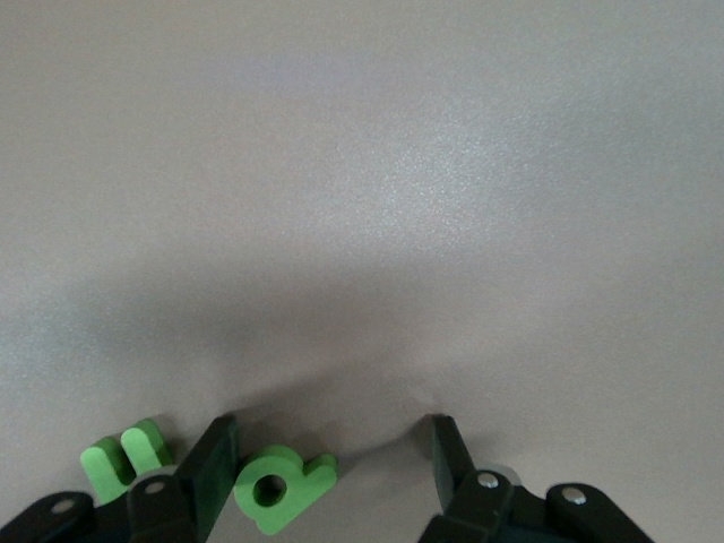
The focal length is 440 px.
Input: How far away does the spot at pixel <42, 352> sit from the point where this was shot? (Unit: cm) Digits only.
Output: 14.7
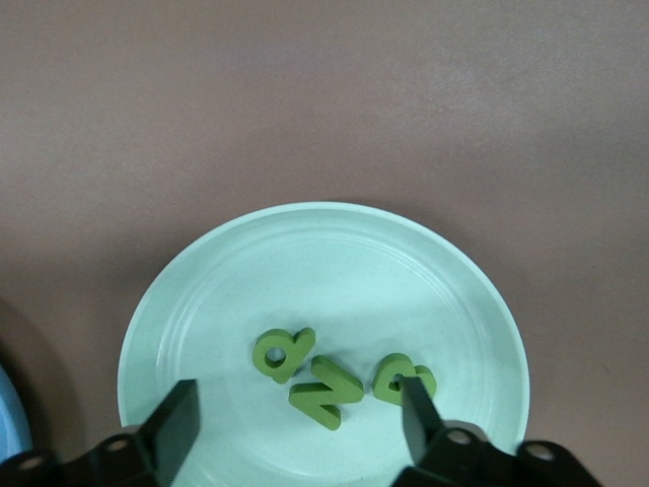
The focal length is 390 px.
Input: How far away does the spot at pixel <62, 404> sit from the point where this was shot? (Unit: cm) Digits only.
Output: 22.0
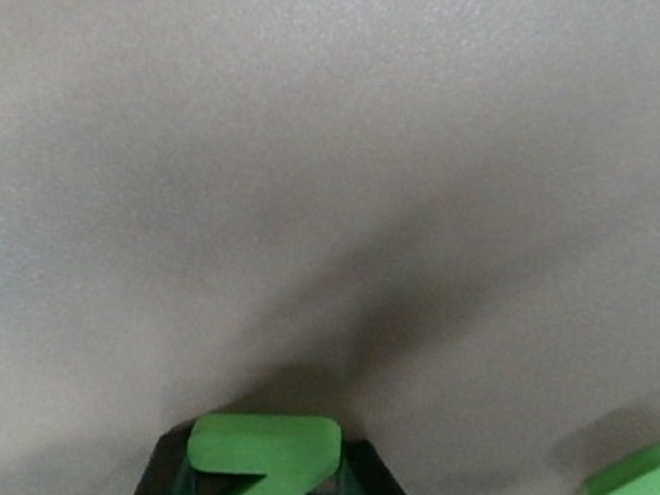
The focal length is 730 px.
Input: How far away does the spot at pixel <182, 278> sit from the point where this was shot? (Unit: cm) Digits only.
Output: 14.8
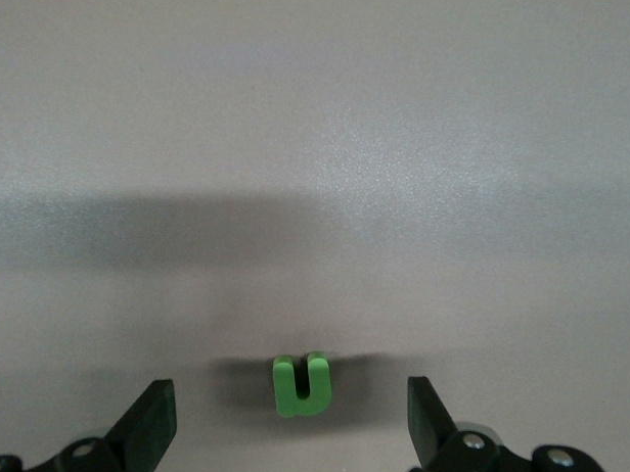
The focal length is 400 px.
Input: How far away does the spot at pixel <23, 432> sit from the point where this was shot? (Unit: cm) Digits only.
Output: 16.5
